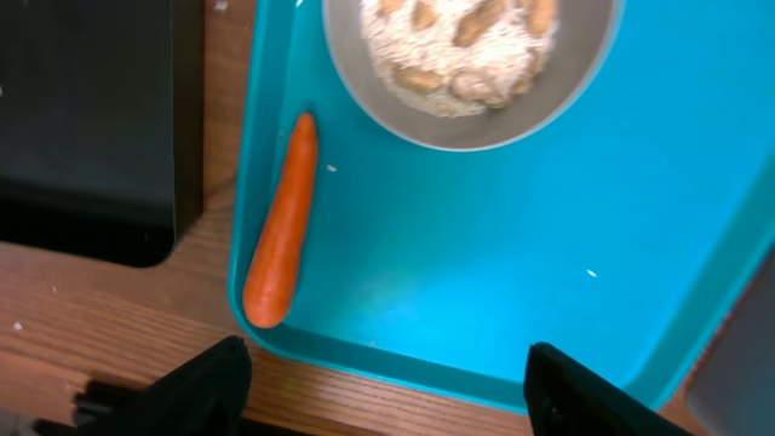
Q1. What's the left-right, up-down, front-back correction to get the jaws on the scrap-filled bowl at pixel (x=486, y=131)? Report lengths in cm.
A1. 4.9 cm right, 2.5 cm up, 12.4 cm forward

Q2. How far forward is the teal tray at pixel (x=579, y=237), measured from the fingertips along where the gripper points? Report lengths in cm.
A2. ~14.1 cm

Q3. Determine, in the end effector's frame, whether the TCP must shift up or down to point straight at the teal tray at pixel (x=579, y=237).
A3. down

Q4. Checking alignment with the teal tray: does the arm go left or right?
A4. right

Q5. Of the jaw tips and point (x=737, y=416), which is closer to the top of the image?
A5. the jaw tips

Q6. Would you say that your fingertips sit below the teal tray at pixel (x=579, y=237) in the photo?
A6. yes

